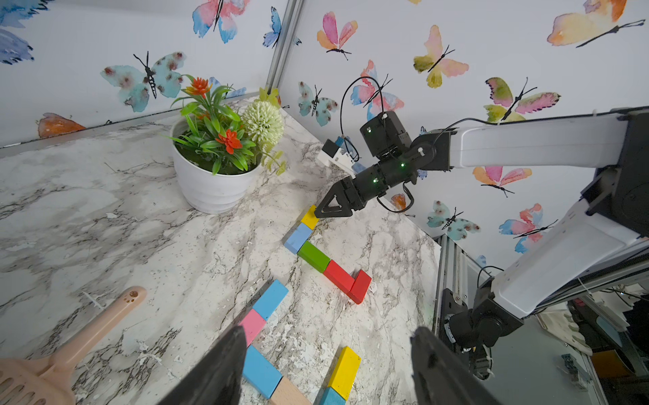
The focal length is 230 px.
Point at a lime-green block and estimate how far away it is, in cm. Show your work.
Location: (309, 252)
Opposite edges: (301, 247), (326, 266)
Size in pixels = √((326 - 301)² + (266 - 247)²) = 31 px
Physical size ≈ 6.0 cm
Distance from the camera = focal length × physical size / size in pixels = 230 × 6.0 / 31 = 44.5 cm
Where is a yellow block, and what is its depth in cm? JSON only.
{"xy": [348, 365], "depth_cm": 35.2}
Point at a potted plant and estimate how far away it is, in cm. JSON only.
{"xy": [224, 142], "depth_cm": 30.2}
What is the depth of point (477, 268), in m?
0.73
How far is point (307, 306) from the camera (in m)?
0.39
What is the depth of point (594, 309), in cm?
96.9
